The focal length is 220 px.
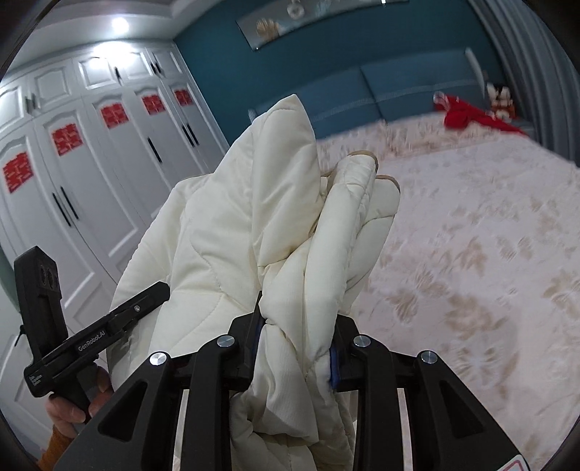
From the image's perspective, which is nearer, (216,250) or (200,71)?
(216,250)

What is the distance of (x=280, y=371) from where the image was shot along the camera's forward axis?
71 millimetres

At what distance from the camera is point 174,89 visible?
147.0cm

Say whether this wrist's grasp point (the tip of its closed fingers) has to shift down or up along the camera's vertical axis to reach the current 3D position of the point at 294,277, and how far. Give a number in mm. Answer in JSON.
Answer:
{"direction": "up", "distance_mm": 22}

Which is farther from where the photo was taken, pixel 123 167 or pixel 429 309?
pixel 123 167

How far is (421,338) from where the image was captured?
0.320 m

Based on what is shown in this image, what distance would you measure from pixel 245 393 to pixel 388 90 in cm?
177.3

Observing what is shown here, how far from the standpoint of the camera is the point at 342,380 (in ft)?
0.210

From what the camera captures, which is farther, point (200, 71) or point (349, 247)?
point (200, 71)

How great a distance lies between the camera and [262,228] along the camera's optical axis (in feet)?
0.373

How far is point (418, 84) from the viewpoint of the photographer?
1103 mm

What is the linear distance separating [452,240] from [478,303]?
203 mm

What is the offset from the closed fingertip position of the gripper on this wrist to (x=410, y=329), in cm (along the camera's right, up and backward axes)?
(21.5, -12.1, -21.7)

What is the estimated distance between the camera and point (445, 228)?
50.2cm

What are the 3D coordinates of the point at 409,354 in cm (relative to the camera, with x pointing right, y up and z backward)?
(20.0, -18.7, -30.8)

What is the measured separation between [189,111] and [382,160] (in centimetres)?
169.3

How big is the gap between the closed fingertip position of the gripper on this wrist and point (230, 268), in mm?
46

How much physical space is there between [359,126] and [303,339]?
1641mm

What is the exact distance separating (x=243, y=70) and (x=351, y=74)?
3.114 ft

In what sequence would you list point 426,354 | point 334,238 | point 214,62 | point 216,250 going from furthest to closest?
point 214,62 → point 216,250 → point 334,238 → point 426,354

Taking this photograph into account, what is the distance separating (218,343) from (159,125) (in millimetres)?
1866

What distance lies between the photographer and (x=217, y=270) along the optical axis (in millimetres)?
144

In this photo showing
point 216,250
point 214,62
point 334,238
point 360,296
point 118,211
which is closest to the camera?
point 334,238

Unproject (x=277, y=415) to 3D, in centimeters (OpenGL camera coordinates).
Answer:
(-0.5, -6.1, -6.3)

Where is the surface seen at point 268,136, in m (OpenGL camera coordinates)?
(-0.013, 0.060, -0.117)

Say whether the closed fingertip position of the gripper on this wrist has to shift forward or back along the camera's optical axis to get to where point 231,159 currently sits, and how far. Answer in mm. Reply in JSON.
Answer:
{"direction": "forward", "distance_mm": 30}

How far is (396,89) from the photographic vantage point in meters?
1.192
